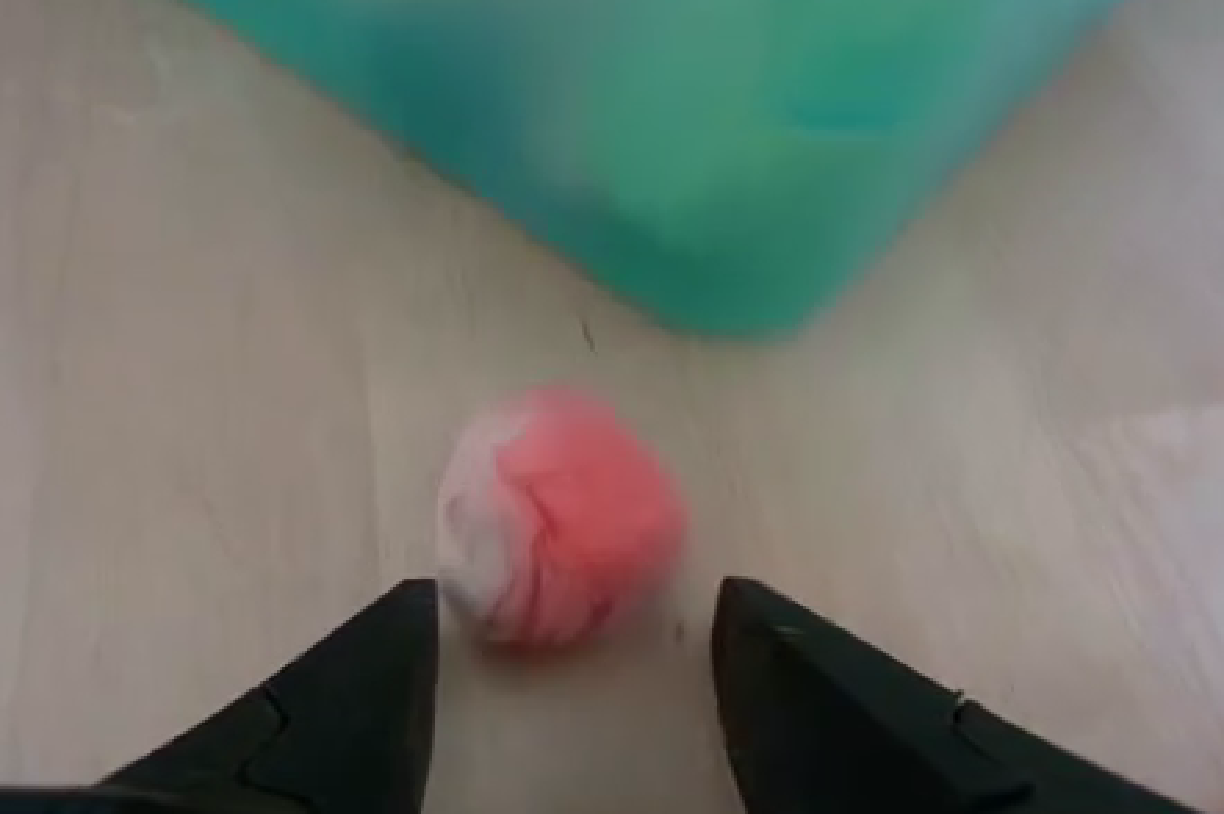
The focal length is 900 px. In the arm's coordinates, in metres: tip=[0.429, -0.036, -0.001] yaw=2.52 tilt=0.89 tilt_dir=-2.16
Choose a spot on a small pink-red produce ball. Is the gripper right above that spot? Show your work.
Small pink-red produce ball: pixel (558, 496)
Where the gripper would land: (573, 617)
Gap right in the image ~ -0.001 m
Gap up in the image ~ 0.007 m
Image right, in the arm's axes = (cos(yaw), sin(yaw)) = (cos(2.52), sin(2.52)) = (-0.813, 0.582)
Image up, in the arm's axes = (-sin(yaw), cos(yaw)) = (-0.582, -0.813)
Move = gap right * image right + gap up * image up = -0.001 * (-0.813, 0.582) + 0.007 * (-0.582, -0.813) = (-0.003, -0.006) m
Target = tip + move = (0.429, -0.036) + (-0.003, -0.006) = (0.426, -0.042) m
Distance to move = sqrt((-0.003)**2 + (-0.006)**2) = 0.007 m
Lined up (within 0.02 m)? 0.007 < 0.02, so yes
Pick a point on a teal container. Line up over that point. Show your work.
Teal container: pixel (707, 109)
Where the gripper would land: (573, 617)
Gap right in the image ~ 0.015 m
Gap up in the image ~ 0.040 m
Image right, in the arm's axes = (cos(yaw), sin(yaw)) = (cos(2.52), sin(2.52)) = (-0.813, 0.582)
Image up, in the arm's axes = (-sin(yaw), cos(yaw)) = (-0.582, -0.813)
Move = gap right * image right + gap up * image up = 0.015 * (-0.813, 0.582) + 0.040 * (-0.582, -0.813) = (-0.035, -0.024) m
Target = tip + move = (0.429, -0.036) + (-0.035, -0.024) = (0.394, -0.060) m
Distance to move = sqrt((-0.035)**2 + (-0.024)**2) = 0.042 m
Lined up already (within 0.02 m)? 0.042 >= 0.02, so no
